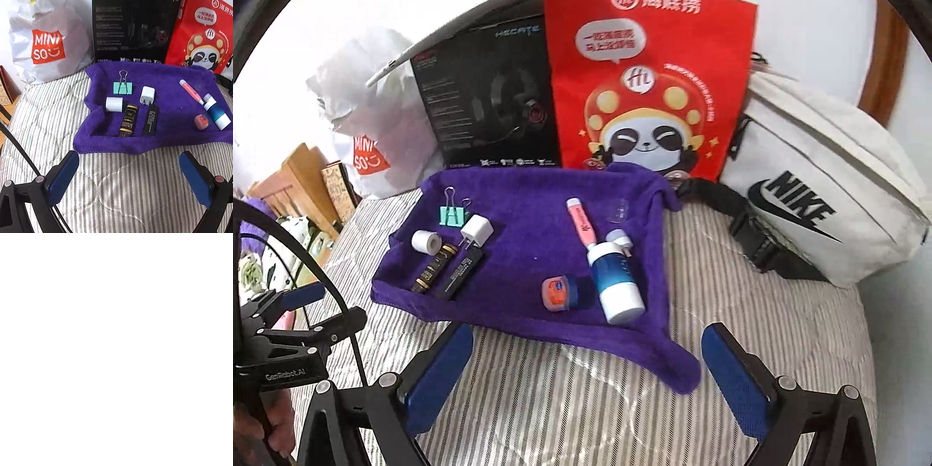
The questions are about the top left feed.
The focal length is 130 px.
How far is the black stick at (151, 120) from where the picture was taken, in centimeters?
24.5 cm or so.
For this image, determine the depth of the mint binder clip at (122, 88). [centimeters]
Its depth is about 28.3 cm.
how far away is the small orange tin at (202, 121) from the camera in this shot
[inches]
9.6 in from the camera.
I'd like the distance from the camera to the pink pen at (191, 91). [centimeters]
It's about 30.3 cm away.
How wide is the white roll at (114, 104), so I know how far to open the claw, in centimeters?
Roughly 3.2 cm.
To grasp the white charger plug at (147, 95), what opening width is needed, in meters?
It's about 0.027 m across.
